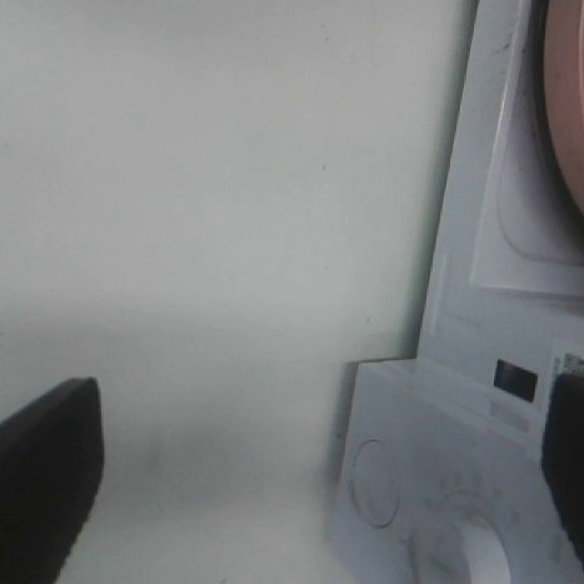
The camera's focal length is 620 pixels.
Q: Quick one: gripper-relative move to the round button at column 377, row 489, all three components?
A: Right by 2.6 cm, down by 12.5 cm, forward by 12.5 cm.
